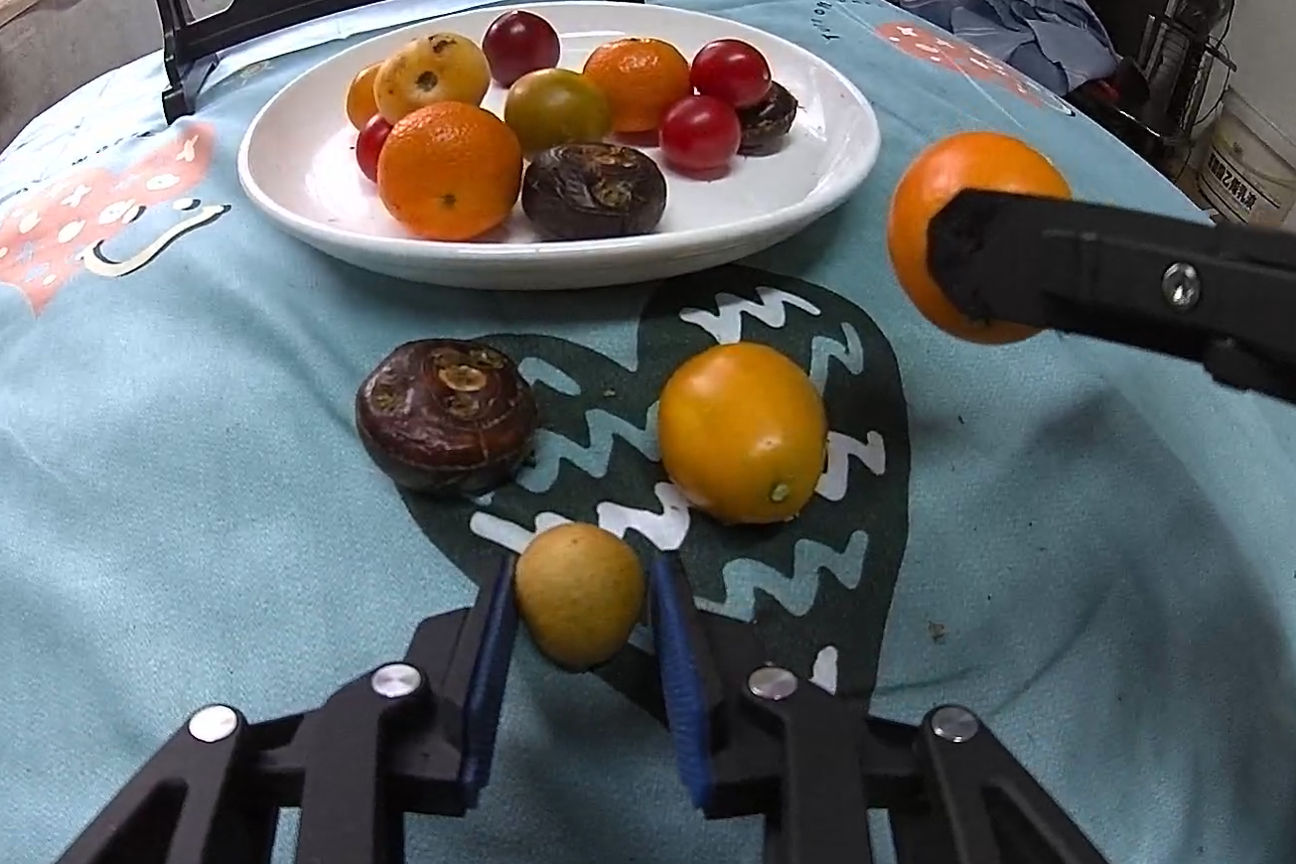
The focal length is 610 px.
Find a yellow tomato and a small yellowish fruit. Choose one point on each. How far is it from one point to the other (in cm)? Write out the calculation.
Yellow tomato: at (741, 431), depth ≈ 11.6 cm
Small yellowish fruit: at (579, 607), depth ≈ 10.7 cm
Offset across the image ≈ 4.5 cm
Depth offset = 11.6 − 10.7 = 0.9 cm
Total distance = √(offset across the image² + depth offset²) = √(4.5² + 0.9²) = 4.6 cm
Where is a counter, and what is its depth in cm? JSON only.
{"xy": [84, 478], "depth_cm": 13.8}
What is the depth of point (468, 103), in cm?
17.7
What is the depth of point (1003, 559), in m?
0.125
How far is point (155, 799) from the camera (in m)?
0.048
